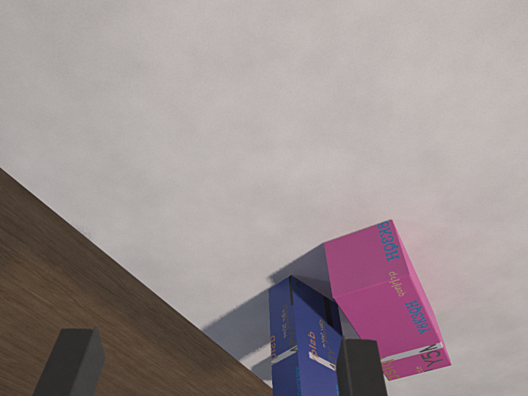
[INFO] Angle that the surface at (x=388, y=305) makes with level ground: 0 degrees
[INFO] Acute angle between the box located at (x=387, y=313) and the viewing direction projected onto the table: 25 degrees
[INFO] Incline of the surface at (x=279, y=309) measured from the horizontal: 90 degrees
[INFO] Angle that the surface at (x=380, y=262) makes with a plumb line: 0 degrees
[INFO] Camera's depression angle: 48 degrees
